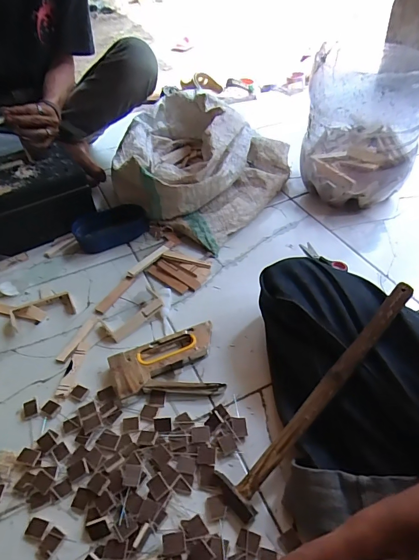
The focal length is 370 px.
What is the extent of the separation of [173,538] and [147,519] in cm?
3.7

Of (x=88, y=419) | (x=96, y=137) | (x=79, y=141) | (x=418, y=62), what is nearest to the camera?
(x=88, y=419)

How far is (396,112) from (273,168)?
0.312 metres

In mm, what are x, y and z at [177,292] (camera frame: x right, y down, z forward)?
(-60, 23, 702)

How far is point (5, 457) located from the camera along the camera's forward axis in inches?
19.37

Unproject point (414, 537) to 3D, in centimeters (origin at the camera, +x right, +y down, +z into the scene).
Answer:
(13.0, 16.3, 23.7)

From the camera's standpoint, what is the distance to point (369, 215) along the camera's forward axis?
832 mm

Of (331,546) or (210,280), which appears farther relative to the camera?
(210,280)

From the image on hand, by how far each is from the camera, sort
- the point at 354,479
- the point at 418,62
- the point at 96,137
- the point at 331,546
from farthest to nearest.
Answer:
1. the point at 96,137
2. the point at 418,62
3. the point at 354,479
4. the point at 331,546

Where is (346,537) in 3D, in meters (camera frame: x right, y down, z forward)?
(0.093, 0.175, 0.254)

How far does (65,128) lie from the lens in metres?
0.948

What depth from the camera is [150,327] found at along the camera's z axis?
2.132ft

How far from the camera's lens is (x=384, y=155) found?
0.761 meters

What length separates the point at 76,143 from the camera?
3.304ft

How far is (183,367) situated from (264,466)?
7.81 inches

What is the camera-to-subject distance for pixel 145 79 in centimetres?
87.5

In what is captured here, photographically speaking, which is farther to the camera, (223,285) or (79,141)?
(79,141)

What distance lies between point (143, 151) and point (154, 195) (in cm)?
18.7

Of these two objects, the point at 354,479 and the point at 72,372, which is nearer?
the point at 354,479

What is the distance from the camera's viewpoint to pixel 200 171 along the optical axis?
2.457ft

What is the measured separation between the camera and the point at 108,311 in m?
0.675

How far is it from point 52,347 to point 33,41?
0.788 m
